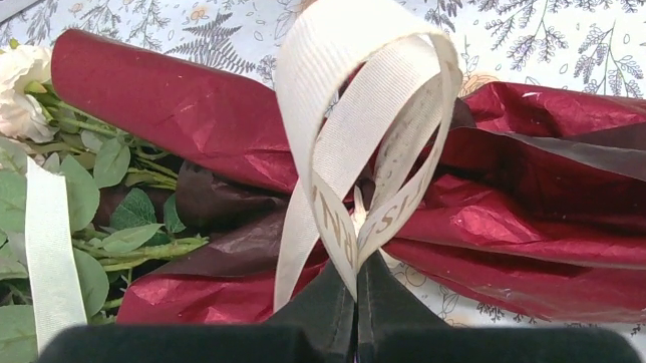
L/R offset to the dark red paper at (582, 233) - 8 cm to the right.
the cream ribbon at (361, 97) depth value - 16 cm.
